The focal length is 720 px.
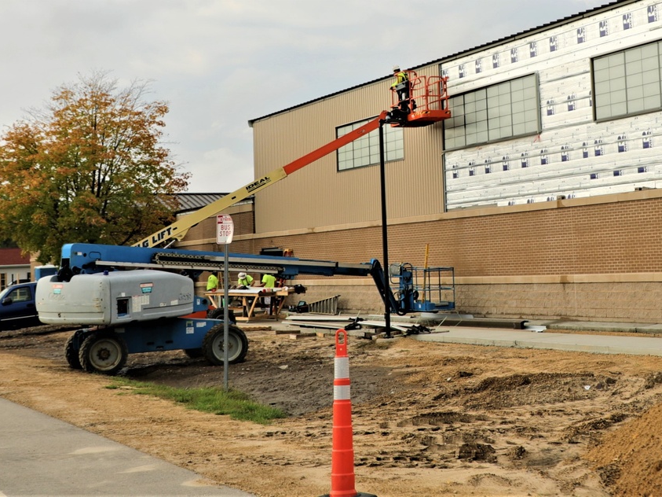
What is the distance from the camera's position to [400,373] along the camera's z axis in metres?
14.4

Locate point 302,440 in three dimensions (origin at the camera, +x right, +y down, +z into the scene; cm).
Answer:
(-35, 236, 884)

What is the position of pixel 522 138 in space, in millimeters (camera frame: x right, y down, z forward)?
(6333, -3623, 23930)

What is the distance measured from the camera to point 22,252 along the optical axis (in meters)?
36.3

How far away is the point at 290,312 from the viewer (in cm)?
2894

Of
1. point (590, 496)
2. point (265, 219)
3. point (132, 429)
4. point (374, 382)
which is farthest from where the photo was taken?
point (265, 219)

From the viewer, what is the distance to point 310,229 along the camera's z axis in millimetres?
31175

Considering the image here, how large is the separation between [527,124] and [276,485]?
776 inches

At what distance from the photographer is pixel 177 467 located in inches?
279

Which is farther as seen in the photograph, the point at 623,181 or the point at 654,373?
the point at 623,181

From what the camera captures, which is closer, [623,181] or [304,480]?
[304,480]

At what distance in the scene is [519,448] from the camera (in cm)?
775

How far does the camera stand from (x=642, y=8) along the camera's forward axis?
20.8m

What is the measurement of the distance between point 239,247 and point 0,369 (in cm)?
2023

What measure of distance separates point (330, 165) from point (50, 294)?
56.6 feet

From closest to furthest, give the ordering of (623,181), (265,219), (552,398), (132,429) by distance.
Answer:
(132,429) → (552,398) → (623,181) → (265,219)

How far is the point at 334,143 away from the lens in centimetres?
2468

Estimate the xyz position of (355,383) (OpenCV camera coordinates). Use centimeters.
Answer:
(47, 258, 1380)

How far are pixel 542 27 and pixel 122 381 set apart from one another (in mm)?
17101

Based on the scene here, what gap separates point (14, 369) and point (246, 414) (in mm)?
8019

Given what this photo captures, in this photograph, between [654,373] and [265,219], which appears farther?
[265,219]

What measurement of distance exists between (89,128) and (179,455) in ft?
88.9

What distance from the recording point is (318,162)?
104 ft
